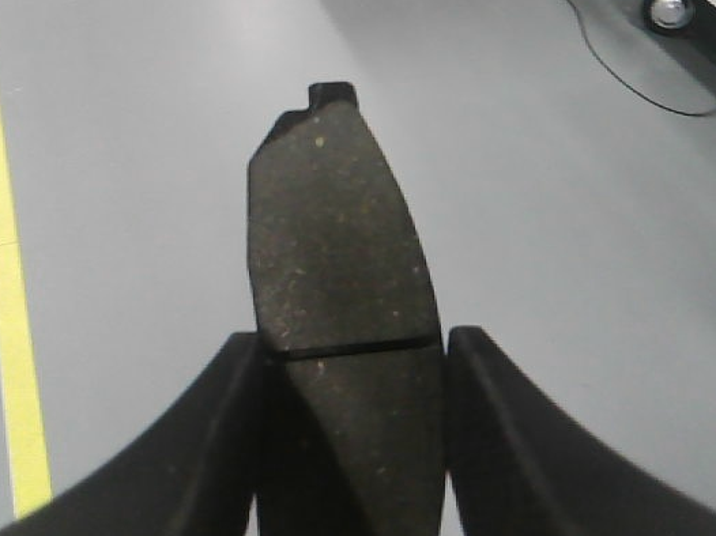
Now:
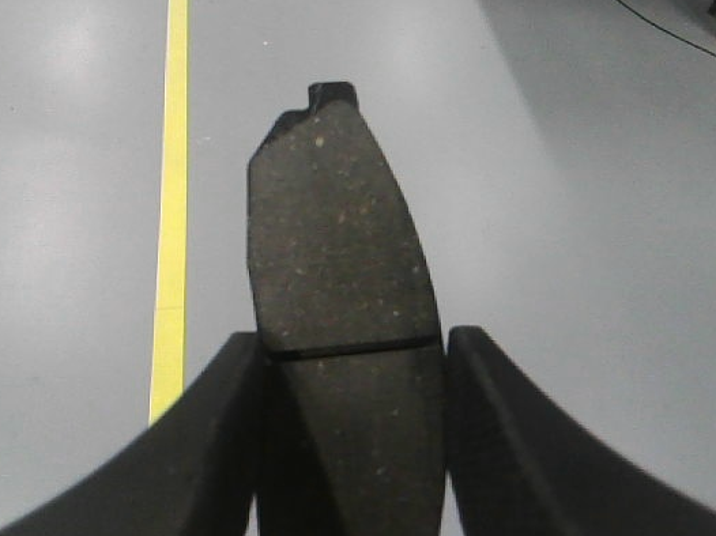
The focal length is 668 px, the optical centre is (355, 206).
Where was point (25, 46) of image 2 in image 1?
out of view
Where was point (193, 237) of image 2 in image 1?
[17, 180]
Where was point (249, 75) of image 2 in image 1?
[55, 27]
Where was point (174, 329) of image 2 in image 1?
[10, 263]
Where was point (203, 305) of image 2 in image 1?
[36, 237]
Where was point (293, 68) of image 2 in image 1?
[99, 15]
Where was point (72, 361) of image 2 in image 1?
out of view
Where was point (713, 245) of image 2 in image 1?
[504, 117]
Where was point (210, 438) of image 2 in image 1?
on the gripper
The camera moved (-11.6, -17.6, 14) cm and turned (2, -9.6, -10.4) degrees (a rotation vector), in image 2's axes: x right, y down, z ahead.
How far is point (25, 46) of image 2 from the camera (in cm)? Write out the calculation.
Match in image 1: out of view, so can't triangulate
Estimated depth ≈ 172.3 cm
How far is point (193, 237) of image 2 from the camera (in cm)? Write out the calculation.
Match in image 1: (17, 180)
Lens distortion: small
With the camera's turn undone = (17, 180) rotated by (-2, 9.6, 10.4) degrees = (155, 157)
Shift in y = 157 − 237 = -80 px
Pixels from centre = 157 − 206 = -49 px
Depth = (focal length × move down − pixels from centre × move ahead) / shift = (668 × (-17.6) − (-49) × 14) / (-80) = (-11756.8 − (-686)) / (-80) = -11070.8 / (-80) = 138.4 cm
